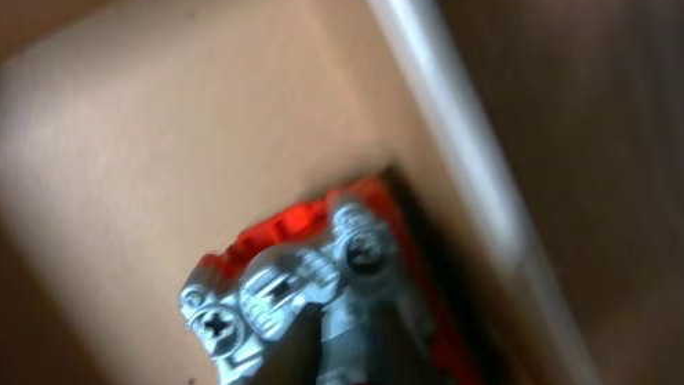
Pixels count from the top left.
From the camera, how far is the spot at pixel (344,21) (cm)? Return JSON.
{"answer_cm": 15}
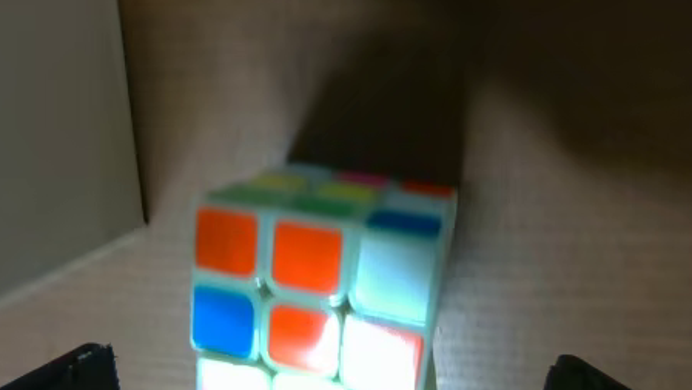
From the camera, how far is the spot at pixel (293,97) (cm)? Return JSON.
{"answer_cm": 16}
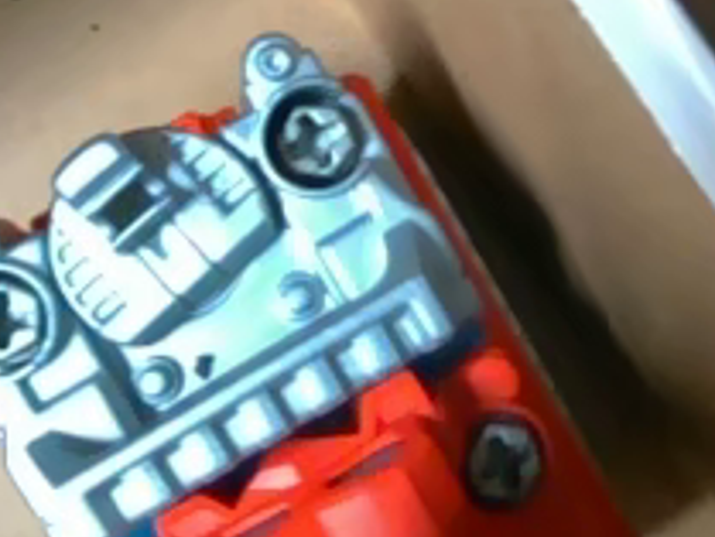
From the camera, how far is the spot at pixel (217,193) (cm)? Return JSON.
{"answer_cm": 12}
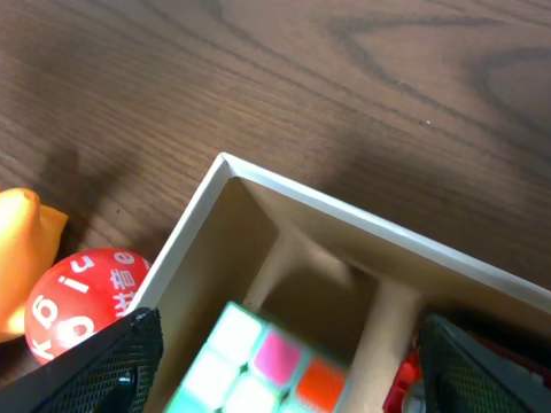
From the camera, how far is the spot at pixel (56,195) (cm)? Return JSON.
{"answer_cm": 26}
